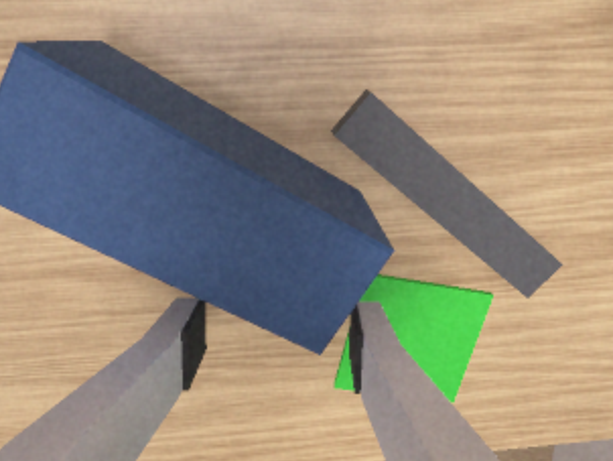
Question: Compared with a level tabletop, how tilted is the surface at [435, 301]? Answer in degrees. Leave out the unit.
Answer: 0

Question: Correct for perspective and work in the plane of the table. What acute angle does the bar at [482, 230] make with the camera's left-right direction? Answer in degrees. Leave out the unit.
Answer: 40

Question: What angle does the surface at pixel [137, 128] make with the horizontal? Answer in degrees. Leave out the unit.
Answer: 1

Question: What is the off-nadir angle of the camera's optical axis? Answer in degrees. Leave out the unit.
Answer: 23

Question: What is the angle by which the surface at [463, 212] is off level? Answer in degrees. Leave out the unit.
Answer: 0

